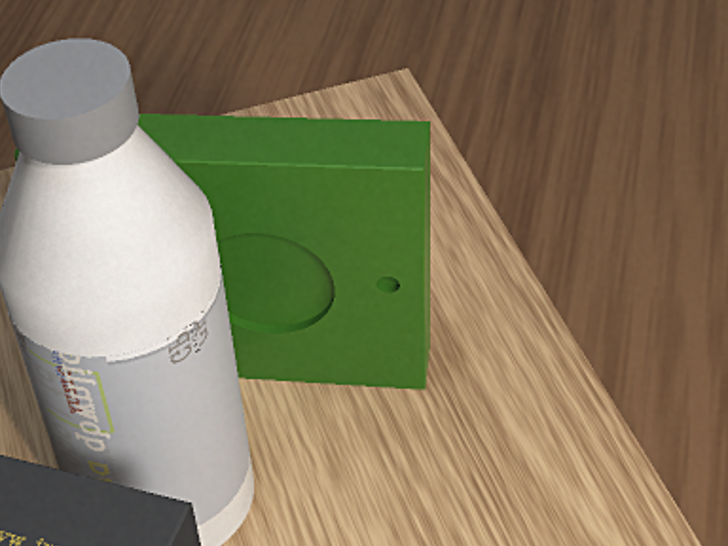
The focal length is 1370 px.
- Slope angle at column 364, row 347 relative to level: 90°
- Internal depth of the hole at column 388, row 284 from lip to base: 3 millimetres
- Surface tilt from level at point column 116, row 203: 64°
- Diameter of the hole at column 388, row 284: 7 millimetres
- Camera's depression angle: 44°
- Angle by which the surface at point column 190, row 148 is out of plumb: 90°
